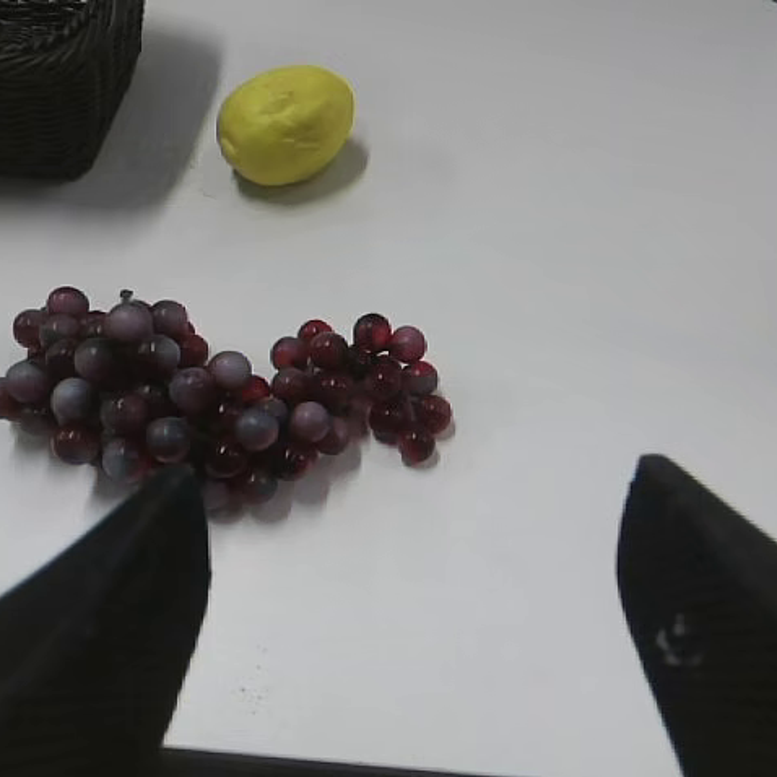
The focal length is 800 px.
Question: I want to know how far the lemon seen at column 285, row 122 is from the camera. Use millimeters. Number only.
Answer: 437

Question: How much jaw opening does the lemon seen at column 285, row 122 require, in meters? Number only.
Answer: 0.078

